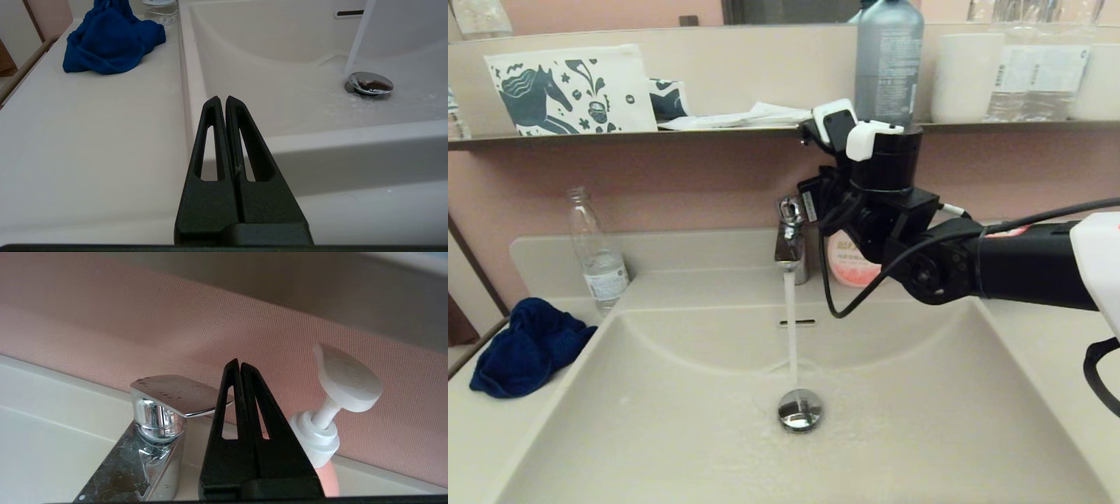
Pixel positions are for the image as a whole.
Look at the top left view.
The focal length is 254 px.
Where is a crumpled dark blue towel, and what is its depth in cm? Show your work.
Pixel: (109, 37)
Edge pixels: (83, 20), (134, 67)
Apparent span = √((134 − 83)² + (67 − 20)²) = 69 px
Actual span ≈ 9.3 cm
Depth = focal length × actual span ÷ apparent span = 254 × 9.3 ÷ 69 = 34.2 cm
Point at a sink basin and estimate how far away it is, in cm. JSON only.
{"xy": [282, 51], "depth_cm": 46.4}
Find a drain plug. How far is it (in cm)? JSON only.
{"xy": [370, 84], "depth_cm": 41.2}
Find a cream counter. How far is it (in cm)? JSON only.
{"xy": [70, 128], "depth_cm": 26.8}
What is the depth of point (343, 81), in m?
0.440
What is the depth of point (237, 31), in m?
0.443
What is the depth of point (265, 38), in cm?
45.3
